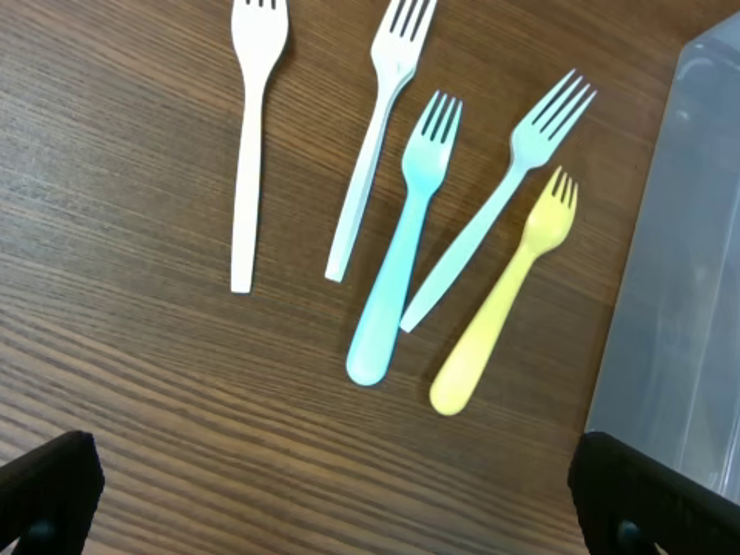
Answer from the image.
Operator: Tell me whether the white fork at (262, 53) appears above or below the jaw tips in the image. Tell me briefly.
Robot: In the image, the white fork at (262, 53) is above the jaw tips.
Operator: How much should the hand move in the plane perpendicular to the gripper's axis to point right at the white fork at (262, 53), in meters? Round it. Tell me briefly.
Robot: Adjust 0.04 m to the left and 0.06 m up.
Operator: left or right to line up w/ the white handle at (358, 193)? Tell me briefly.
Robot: Should be right.
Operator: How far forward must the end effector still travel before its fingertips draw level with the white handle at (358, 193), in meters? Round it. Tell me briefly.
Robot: About 0.18 m.
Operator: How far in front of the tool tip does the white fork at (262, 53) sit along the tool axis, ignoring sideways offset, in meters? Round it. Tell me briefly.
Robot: Something like 0.20 m.
